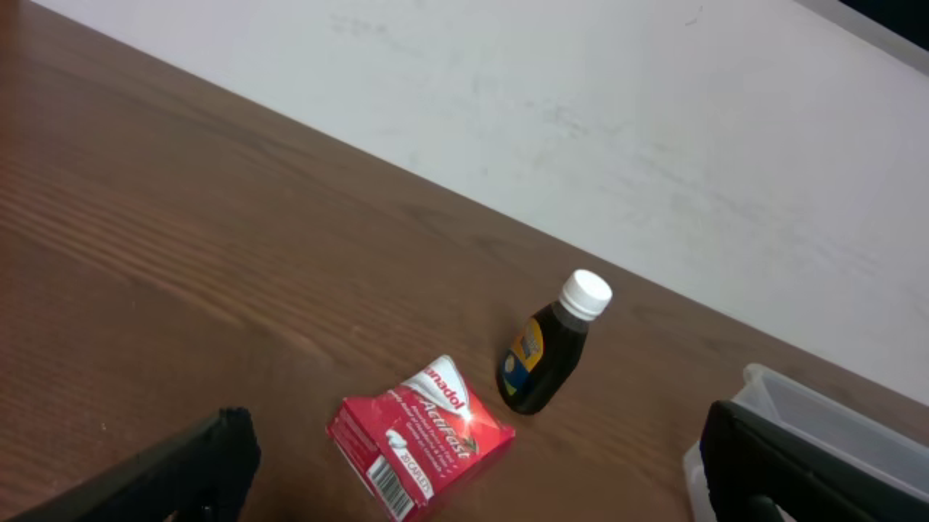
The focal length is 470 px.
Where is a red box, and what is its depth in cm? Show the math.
Pixel: (414, 435)
Edges: (359, 476), (468, 389)
Size in pixels = √((468 − 359)² + (476 − 389)²) = 139 px
Physical size ≈ 7.9 cm
Distance from the camera = focal length × physical size / size in pixels = 470 × 7.9 / 139 = 26.7 cm
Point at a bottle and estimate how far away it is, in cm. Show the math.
Pixel: (543, 354)
Edges: (527, 322), (578, 359)
Size in pixels = √((578 − 527)² + (359 − 322)²) = 63 px
Physical size ≈ 4.2 cm
Distance from the camera = focal length × physical size / size in pixels = 470 × 4.2 / 63 = 31.3 cm
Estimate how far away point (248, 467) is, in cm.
9.4
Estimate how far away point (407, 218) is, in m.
0.51
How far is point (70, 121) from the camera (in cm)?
40.4
